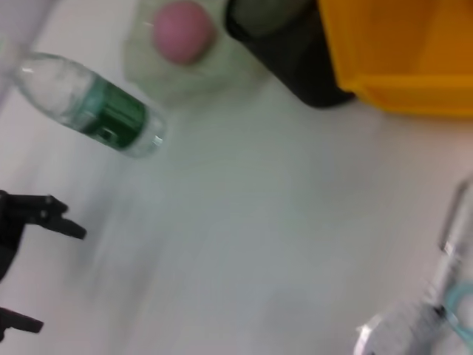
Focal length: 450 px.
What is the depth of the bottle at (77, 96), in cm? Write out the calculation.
Actual size ≈ 5.7 cm
Edges: (63, 125), (91, 70)
Size in the image = √((91 − 63)² + (125 − 70)²) = 62 px
Depth = focal length × actual size ÷ size in the image = 450 × 5.7 ÷ 62 = 41.4 cm
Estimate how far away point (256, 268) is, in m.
0.353
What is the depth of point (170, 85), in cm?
44.4
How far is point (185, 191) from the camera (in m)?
0.437
